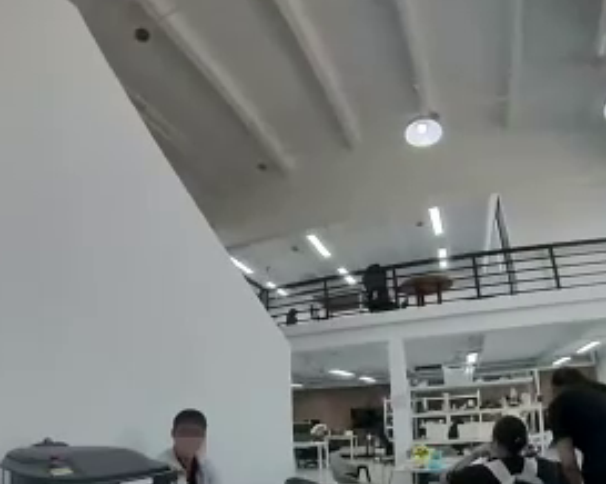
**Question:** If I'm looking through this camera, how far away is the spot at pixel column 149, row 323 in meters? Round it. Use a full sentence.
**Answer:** The spot at pixel column 149, row 323 is at a depth of 1.8 m.

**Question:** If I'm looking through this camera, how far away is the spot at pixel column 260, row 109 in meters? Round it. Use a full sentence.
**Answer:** The spot at pixel column 260, row 109 is at a depth of 5.4 m.

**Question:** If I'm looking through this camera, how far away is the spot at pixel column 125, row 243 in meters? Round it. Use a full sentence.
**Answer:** The spot at pixel column 125, row 243 is at a depth of 1.9 m.

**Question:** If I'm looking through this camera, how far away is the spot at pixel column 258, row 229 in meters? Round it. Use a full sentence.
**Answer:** The spot at pixel column 258, row 229 is at a depth of 6.4 m.

